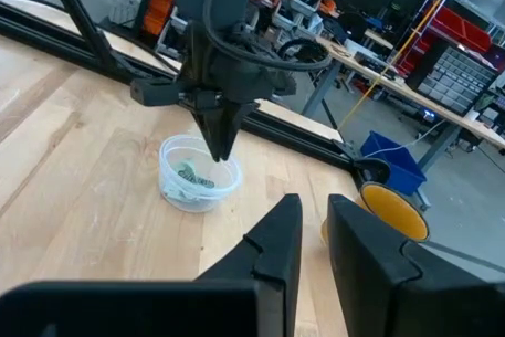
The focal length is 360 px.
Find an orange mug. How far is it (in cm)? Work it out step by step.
Position in the image: (380, 201)
Edges: (360, 188), (428, 232)
Span in the image = sqrt((428 - 360)**2 + (232 - 188)**2) = 81 px
True span ~ 10.7 cm
Distance from the camera = focal length * true span / span in the image = 360 * 10.7 / 81 = 47.6 cm
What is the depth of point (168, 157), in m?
0.439
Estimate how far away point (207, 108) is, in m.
0.369
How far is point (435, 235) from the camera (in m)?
2.676
